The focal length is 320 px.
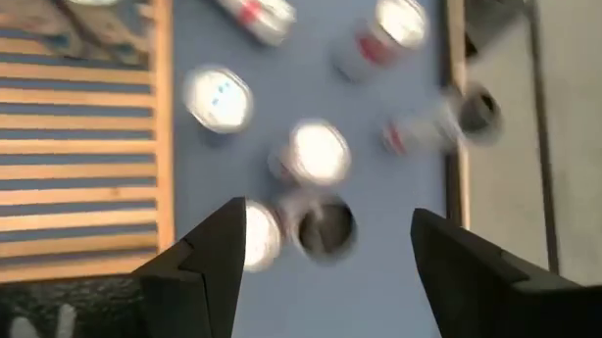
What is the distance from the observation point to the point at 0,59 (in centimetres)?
32.1

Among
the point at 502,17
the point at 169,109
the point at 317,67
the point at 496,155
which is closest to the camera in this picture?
the point at 169,109

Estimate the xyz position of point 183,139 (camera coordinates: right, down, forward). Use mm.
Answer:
(-139, -35, 382)

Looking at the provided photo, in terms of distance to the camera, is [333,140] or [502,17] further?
[502,17]

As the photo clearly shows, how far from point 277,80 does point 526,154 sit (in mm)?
1642

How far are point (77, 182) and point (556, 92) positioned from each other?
211.6cm

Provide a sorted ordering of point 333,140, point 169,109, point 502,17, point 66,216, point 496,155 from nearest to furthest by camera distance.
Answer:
1. point 333,140
2. point 66,216
3. point 169,109
4. point 502,17
5. point 496,155

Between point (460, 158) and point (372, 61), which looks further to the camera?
point (460, 158)

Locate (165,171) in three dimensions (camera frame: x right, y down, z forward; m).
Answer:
(-0.153, 0.003, 0.362)

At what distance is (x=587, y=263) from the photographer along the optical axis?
65.63 inches

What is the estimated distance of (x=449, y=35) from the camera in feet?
1.581

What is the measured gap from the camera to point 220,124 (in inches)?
11.01

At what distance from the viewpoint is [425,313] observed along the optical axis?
46.1cm

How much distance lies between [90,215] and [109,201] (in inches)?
0.85

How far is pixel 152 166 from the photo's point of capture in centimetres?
35.8

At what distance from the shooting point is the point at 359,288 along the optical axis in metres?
0.430

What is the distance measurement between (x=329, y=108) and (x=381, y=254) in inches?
8.49

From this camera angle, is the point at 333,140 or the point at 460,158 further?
the point at 460,158

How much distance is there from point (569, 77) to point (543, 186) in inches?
24.77

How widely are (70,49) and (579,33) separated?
2352 mm

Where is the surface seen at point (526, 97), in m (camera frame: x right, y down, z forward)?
(1.155, -0.366, 1.596)

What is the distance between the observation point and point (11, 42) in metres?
0.325

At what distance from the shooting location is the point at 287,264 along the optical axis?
40.8 centimetres
